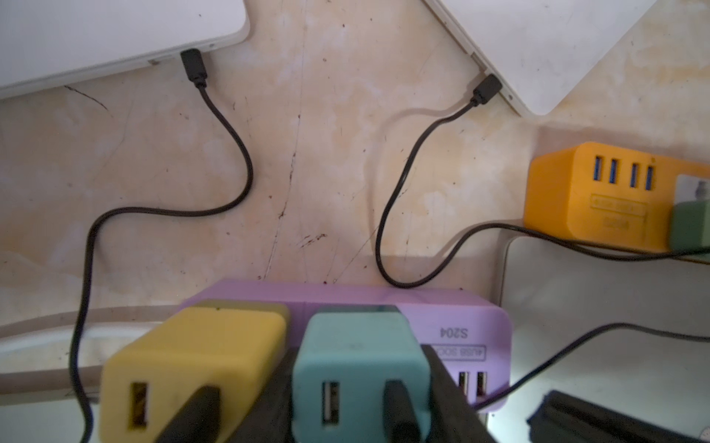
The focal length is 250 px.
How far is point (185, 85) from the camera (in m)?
0.137
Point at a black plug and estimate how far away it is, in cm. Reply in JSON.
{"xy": [190, 56], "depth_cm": 12.8}
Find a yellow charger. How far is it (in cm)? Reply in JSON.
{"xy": [218, 345], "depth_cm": 8.0}
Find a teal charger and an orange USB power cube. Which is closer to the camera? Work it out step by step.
Teal charger: at (361, 349), depth: about 7.8 cm
Orange USB power cube: at (602, 196), depth: about 13.1 cm
Comparison: 7.8 < 13.1
Closer to the camera: teal charger
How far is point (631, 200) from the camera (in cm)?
13.3
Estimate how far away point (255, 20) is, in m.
0.141
